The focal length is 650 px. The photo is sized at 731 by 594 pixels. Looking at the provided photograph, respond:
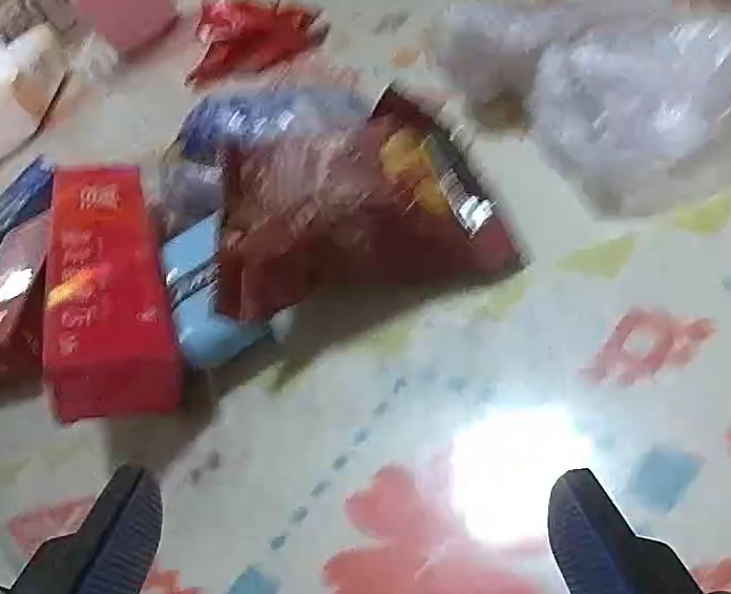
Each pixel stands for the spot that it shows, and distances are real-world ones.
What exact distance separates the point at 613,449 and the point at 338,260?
8.6 cm

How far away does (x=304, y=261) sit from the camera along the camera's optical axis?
17.4 cm

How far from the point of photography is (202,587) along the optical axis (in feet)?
0.492

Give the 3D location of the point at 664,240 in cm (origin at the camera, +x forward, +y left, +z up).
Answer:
(15.5, -7.8, 1.5)

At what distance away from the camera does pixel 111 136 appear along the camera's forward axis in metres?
0.379

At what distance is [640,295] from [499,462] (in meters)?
0.054

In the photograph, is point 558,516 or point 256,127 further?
point 256,127

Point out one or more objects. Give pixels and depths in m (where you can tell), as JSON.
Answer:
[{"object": "light blue pack", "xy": [208, 303], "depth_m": 0.191}, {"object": "clear plastic bag", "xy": [640, 83]}, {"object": "long red carton", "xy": [108, 293], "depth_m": 0.195}, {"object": "dark red snack bag", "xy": [364, 218], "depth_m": 0.169}]

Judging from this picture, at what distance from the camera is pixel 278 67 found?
1.068 ft

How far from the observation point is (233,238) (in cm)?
18.1

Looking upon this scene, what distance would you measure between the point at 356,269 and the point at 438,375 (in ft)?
0.121

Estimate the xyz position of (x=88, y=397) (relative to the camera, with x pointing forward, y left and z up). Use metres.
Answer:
(0.174, 0.081, -0.029)

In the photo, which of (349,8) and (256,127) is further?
(349,8)

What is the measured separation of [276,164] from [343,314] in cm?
4.8

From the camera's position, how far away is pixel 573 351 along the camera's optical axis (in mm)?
148

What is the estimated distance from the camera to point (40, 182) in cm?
31.7

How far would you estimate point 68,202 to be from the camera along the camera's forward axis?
0.778ft

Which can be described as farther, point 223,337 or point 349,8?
point 349,8
